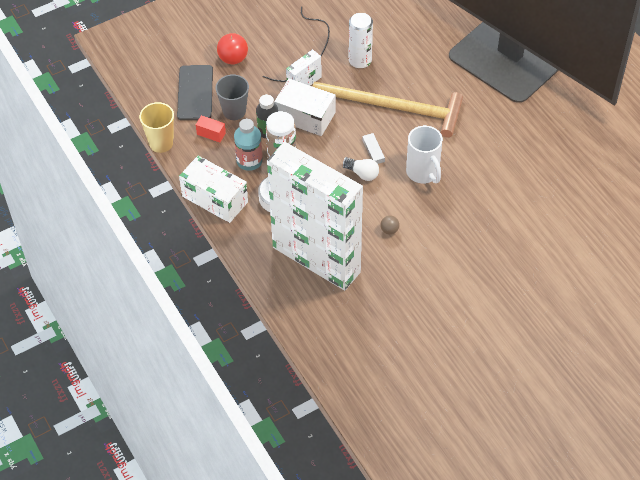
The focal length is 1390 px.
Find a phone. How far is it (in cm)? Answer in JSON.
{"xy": [195, 92], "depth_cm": 313.9}
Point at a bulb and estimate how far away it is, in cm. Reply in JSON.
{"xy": [362, 168], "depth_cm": 297.3}
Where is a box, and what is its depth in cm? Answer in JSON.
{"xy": [315, 215], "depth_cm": 269.9}
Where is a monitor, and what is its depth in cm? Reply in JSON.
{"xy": [548, 44], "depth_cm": 303.8}
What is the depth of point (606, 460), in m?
2.628
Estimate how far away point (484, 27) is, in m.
3.240
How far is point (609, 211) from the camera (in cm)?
295.3
